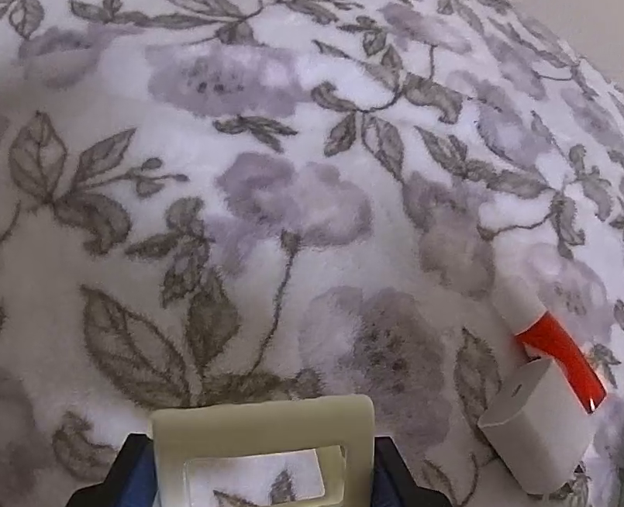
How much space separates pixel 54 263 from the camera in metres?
0.157

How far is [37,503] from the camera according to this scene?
0.121m

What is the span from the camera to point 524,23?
0.359 m

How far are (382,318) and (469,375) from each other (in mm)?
47

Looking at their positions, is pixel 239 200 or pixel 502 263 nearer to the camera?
pixel 239 200

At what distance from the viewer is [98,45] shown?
0.673ft

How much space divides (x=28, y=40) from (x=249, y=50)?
0.382ft

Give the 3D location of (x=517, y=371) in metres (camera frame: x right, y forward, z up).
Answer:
(0.095, 0.199, -0.050)

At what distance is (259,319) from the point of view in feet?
0.569

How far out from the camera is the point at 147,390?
15.0 centimetres

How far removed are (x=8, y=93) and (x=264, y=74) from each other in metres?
0.123

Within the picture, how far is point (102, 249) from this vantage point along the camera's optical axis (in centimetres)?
16.6

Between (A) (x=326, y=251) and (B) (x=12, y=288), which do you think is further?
(A) (x=326, y=251)

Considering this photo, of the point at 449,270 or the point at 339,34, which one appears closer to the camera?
the point at 449,270

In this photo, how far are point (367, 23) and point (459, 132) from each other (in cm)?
9.3

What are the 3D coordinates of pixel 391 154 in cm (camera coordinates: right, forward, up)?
(4.0, 22.9, 4.9)

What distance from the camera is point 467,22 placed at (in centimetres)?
32.1
